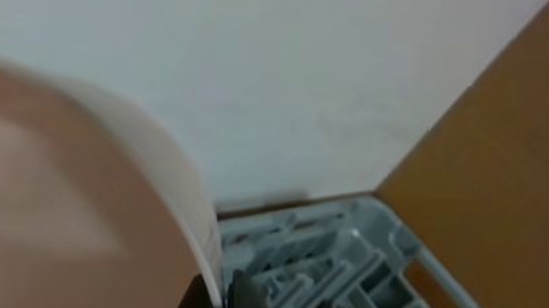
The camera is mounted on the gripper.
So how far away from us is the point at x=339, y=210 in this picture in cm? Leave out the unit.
43.5
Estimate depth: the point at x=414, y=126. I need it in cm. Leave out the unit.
58.6
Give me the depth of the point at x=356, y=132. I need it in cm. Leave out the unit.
51.7
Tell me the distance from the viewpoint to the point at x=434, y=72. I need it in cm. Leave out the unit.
51.5
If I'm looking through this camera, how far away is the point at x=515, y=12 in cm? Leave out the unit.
51.5
